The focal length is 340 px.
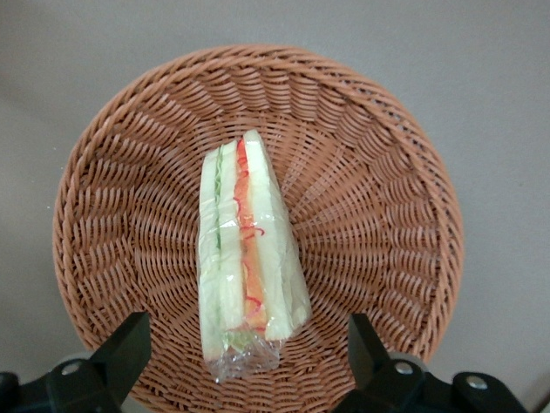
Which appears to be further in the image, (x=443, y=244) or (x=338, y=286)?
(x=338, y=286)

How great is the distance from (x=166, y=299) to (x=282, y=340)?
160 millimetres

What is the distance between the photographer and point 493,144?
27.0 cm

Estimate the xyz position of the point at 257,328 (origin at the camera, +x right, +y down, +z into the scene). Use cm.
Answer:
(-0.9, 6.1, 16.9)

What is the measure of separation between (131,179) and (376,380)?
0.240 meters

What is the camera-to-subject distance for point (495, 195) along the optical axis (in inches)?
10.84

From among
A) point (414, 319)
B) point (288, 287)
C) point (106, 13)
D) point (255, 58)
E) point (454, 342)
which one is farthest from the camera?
point (454, 342)

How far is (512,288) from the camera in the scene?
0.938ft

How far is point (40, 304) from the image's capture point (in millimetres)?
318

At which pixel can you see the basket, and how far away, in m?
[370,170], 0.267 m

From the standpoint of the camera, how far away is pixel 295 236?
275 mm

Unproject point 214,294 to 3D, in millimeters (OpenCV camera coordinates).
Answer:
(-32, 47, 179)

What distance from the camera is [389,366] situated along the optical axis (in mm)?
105

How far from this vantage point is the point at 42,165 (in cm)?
29.8

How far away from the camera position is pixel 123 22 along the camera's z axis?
27.5 cm

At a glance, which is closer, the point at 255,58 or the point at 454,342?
the point at 255,58

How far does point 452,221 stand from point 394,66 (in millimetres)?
130

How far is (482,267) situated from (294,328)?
0.202 metres
